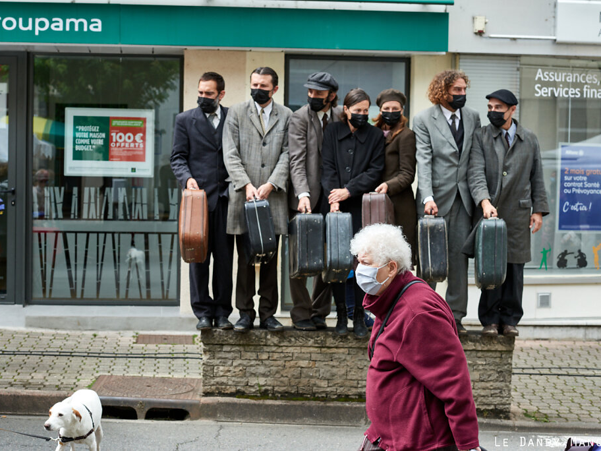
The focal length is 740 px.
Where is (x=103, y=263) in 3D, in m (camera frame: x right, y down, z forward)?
(-2.67, 0.51, 10.01)

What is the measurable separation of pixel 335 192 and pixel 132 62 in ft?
15.7

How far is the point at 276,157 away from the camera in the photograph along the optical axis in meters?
6.55

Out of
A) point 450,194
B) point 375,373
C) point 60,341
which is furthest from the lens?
point 60,341

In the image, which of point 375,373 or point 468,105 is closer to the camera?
point 375,373

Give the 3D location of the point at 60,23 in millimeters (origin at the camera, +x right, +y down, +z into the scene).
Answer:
(-2900, -2446, 8949)

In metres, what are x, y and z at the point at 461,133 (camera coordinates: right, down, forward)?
(1.45, -0.83, 6.70)

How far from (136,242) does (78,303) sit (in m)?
1.13

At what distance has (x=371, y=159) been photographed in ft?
21.3

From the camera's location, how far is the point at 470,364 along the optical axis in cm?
662

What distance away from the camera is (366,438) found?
3608 mm

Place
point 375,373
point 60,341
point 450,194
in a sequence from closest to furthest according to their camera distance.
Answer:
point 375,373 < point 450,194 < point 60,341

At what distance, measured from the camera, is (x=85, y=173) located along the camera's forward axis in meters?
9.90

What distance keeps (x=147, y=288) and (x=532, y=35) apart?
6.07m

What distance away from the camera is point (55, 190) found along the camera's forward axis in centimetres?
989

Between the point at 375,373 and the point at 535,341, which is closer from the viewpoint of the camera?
the point at 375,373

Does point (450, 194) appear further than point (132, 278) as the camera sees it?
No

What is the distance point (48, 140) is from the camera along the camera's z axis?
32.4 feet

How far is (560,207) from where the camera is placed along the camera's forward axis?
10092 mm

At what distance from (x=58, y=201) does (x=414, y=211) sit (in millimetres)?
5367

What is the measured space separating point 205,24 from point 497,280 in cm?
496

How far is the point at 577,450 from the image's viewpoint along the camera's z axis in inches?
124

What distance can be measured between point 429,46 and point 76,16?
4338 mm
